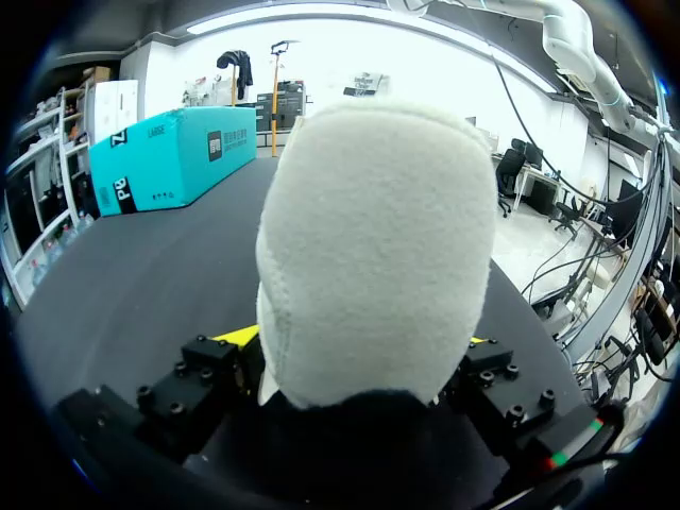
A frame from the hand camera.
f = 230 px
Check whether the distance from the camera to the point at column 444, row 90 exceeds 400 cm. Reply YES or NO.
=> NO
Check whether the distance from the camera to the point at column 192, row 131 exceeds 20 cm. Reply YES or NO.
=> YES
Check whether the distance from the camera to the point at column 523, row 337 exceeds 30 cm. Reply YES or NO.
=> NO
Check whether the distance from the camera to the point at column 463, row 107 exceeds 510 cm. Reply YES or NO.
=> NO
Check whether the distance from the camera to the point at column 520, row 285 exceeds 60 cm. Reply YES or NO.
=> YES
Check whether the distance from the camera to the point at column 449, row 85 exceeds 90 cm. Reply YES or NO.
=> YES
